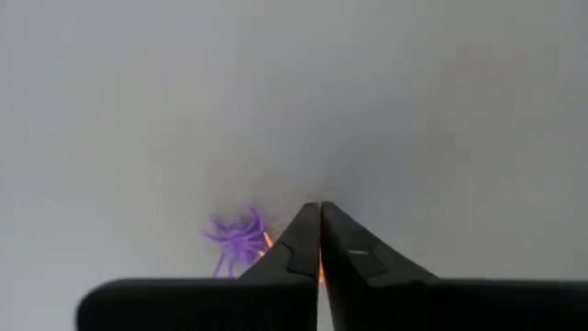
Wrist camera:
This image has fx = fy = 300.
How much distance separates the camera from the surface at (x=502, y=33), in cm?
Around 9.4 cm.
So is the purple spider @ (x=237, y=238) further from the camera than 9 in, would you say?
No.
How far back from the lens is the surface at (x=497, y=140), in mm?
Around 100 mm.
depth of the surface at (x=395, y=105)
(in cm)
Around 10.3 cm.
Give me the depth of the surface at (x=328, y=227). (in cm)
Around 8.4 cm.
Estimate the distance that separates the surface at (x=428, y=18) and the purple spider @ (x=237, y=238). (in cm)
Around 10.4 cm.
